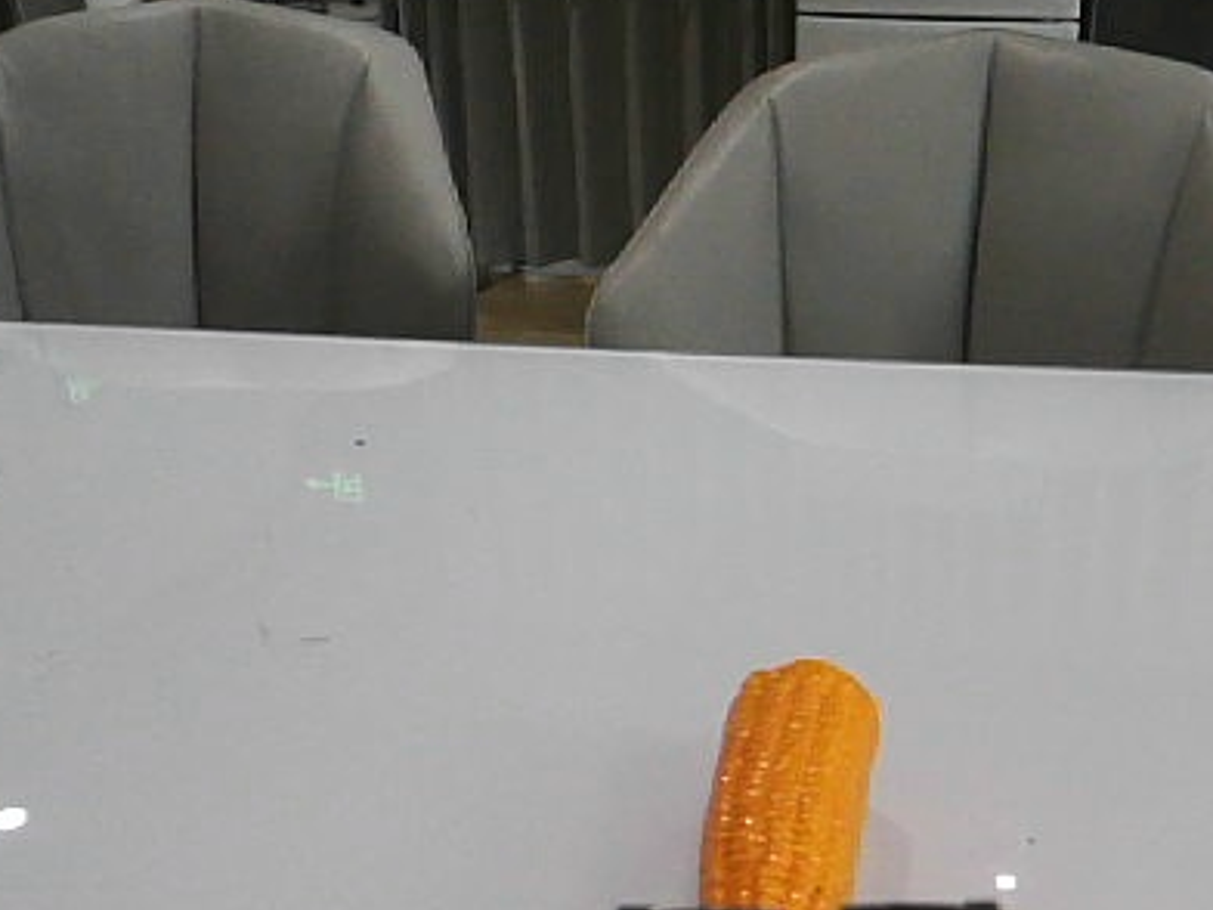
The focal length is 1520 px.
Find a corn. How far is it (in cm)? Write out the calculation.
Position in the image: (790, 784)
Endpoints: (709, 805), (860, 835)
Size in pixels = √((860 - 709)² + (835 - 805)²) = 154 px
Real size ≈ 4.2 cm
Distance = focal length × real size / size in pixels = 1520 × 4.2 / 154 = 41.5 cm
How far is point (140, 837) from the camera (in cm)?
45.5
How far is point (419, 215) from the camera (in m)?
1.113
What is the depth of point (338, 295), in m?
1.166
